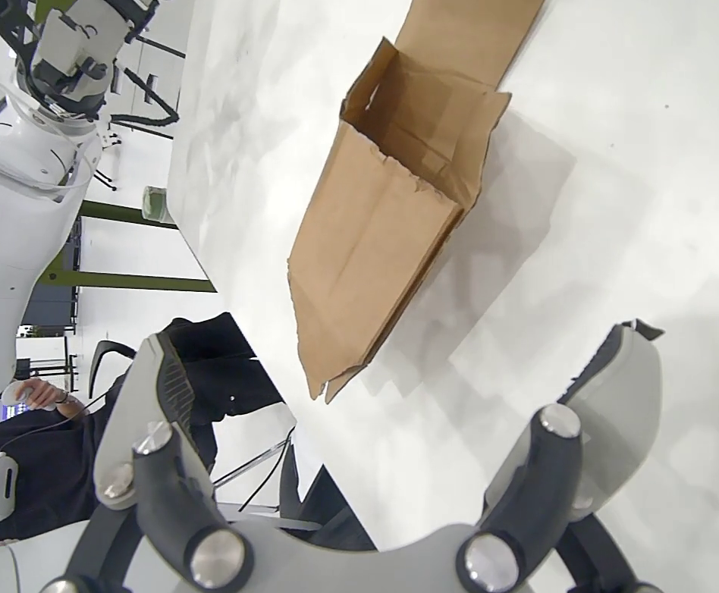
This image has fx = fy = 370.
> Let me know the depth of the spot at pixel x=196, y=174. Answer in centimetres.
49.5 cm
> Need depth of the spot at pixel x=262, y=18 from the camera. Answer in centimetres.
34.7 cm
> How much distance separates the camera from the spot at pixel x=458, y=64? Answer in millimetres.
185 mm
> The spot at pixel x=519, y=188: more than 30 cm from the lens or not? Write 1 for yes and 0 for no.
0
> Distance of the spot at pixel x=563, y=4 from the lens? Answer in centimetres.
14.7 cm
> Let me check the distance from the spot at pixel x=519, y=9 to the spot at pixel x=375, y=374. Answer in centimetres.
20.6 cm
